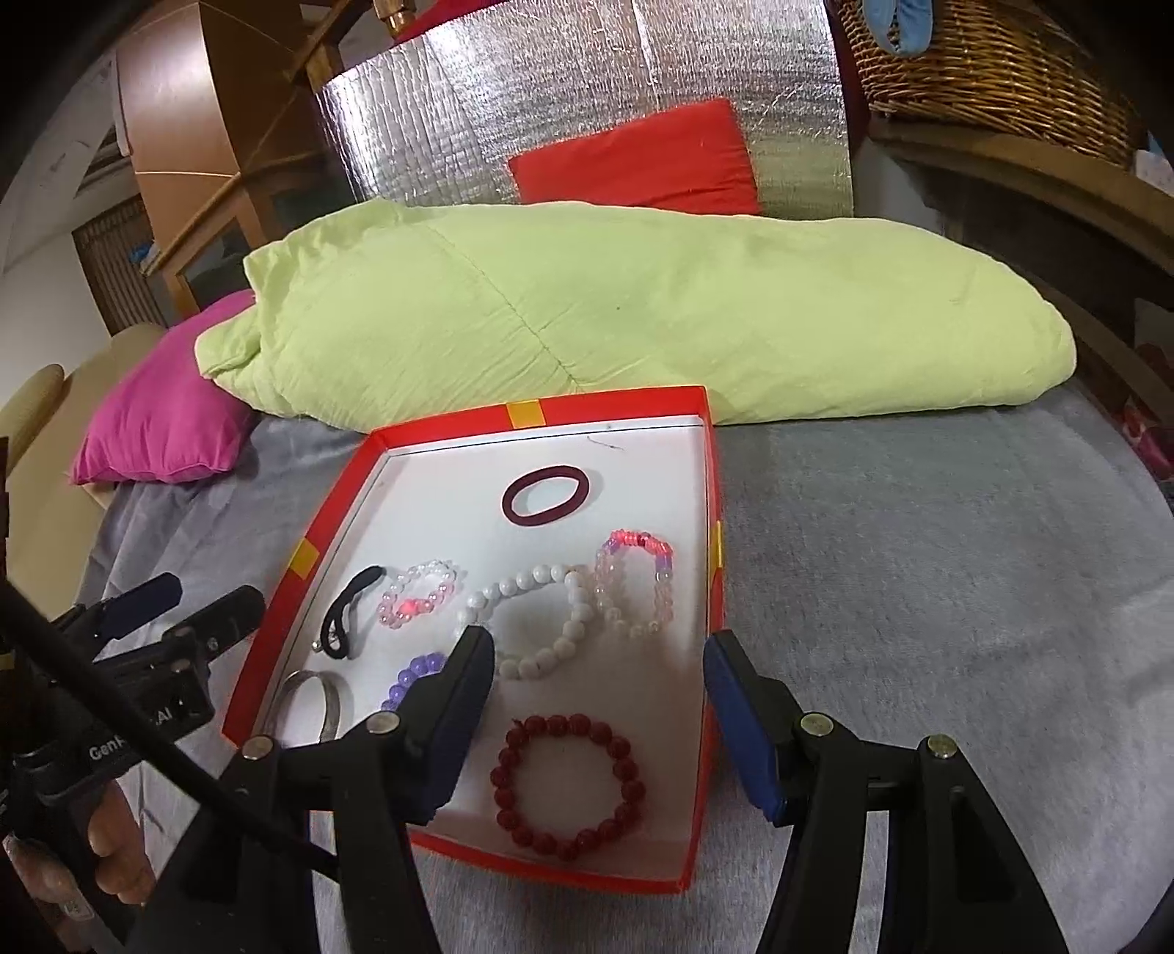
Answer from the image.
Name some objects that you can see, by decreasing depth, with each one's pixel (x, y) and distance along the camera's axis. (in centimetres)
1. red cushion: [694, 158], 55.0 cm
2. red and white box: [422, 491], 30.9 cm
3. light green pillow: [371, 315], 29.6 cm
4. pink beaded bracelet: [395, 610], 24.2 cm
5. black hair tie: [333, 640], 23.2 cm
6. pink beaded bracelet: [607, 574], 22.3 cm
7. white beaded bracelet: [480, 605], 22.2 cm
8. purple beaded bracelet: [431, 664], 20.3 cm
9. silver bangle: [329, 731], 19.1 cm

